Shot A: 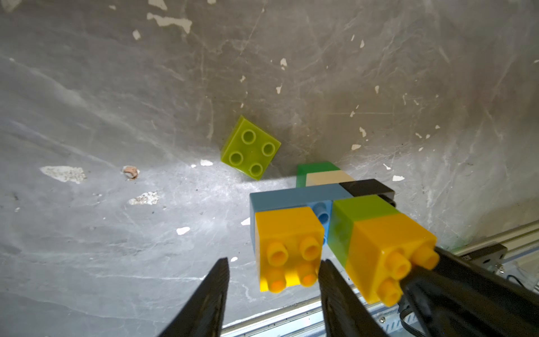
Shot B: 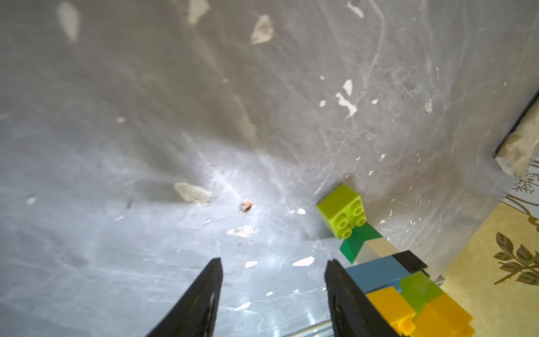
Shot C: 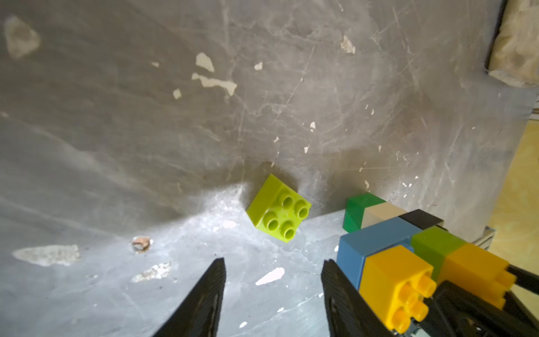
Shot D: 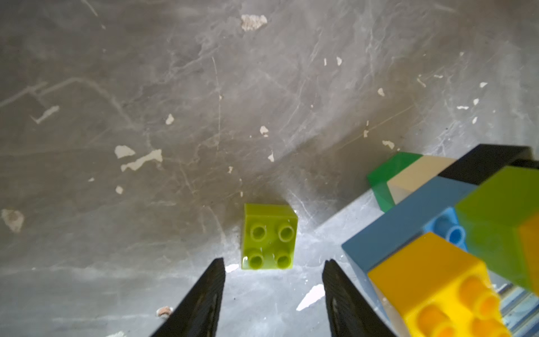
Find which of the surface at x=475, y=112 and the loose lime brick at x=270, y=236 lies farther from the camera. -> The surface at x=475, y=112.
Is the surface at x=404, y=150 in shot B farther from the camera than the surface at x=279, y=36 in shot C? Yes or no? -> Yes.
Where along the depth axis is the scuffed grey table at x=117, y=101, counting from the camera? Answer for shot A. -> 11.7 centimetres.
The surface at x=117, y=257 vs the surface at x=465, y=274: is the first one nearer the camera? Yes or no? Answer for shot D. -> No.
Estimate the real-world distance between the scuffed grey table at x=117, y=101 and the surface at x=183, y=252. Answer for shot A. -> 12.1 centimetres.
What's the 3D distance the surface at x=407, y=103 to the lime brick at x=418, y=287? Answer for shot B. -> 14.1 centimetres.
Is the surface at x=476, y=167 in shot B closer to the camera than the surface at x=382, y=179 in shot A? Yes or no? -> No.
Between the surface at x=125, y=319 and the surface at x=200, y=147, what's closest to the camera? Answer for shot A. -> The surface at x=200, y=147.
